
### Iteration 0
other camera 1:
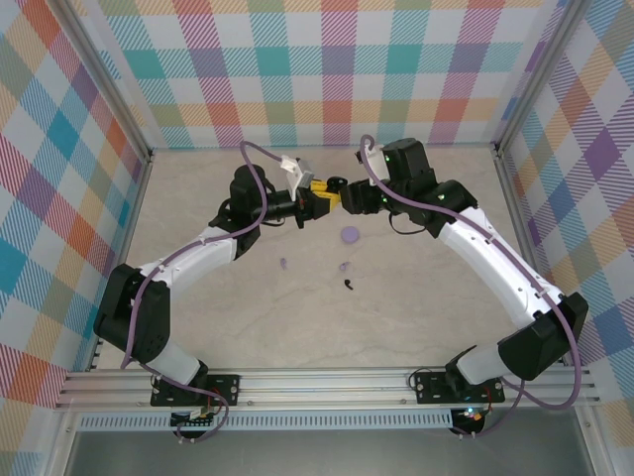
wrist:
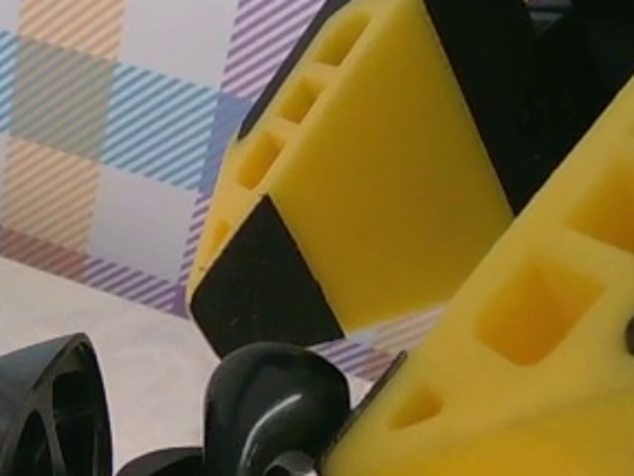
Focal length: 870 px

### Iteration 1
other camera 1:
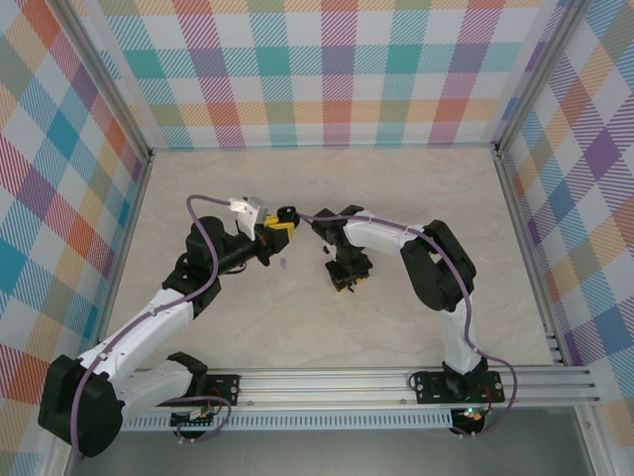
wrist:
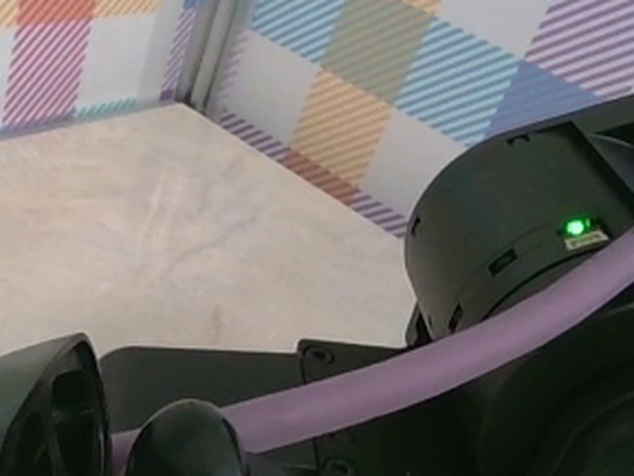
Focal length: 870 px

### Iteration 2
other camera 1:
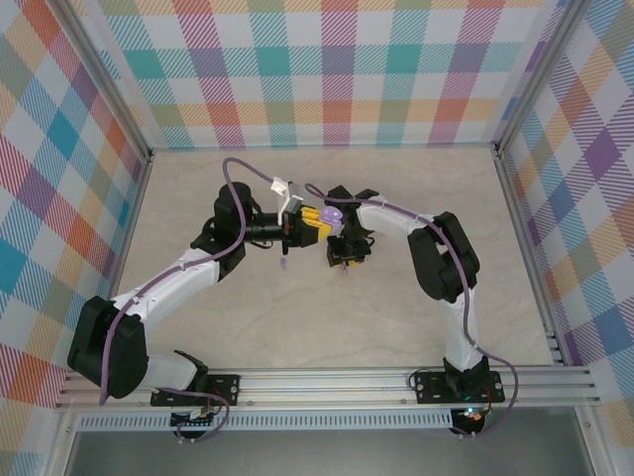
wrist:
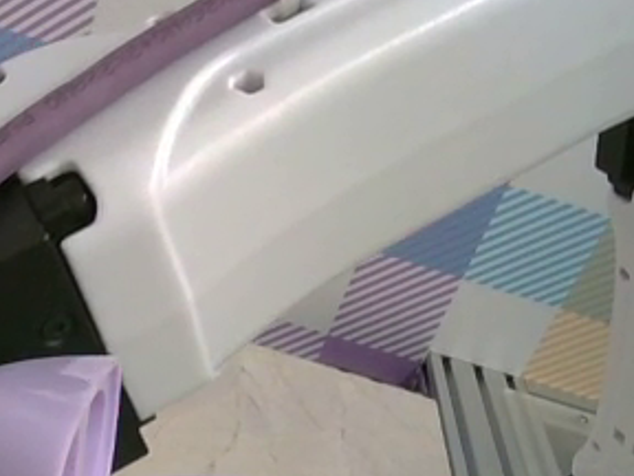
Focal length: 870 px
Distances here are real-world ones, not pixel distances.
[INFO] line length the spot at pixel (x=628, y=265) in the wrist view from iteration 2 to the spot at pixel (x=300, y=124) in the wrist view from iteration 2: 0.209 m
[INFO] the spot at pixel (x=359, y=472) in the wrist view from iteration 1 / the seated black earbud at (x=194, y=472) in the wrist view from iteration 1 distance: 0.102 m
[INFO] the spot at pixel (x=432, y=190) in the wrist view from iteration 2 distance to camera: 0.179 m
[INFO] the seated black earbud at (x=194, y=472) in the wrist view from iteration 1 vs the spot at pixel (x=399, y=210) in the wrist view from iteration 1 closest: the seated black earbud at (x=194, y=472) in the wrist view from iteration 1
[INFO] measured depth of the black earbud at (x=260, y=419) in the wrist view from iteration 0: 0.089 m
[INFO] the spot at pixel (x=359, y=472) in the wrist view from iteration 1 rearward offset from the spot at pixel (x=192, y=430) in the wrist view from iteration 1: 0.093 m
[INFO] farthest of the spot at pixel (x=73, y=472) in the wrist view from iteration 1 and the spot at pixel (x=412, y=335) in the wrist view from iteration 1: the spot at pixel (x=412, y=335) in the wrist view from iteration 1
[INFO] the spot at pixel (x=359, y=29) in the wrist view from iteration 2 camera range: 0.158 m
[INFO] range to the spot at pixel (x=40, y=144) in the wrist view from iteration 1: 0.700 m
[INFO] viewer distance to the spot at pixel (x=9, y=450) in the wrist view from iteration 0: 0.064 m
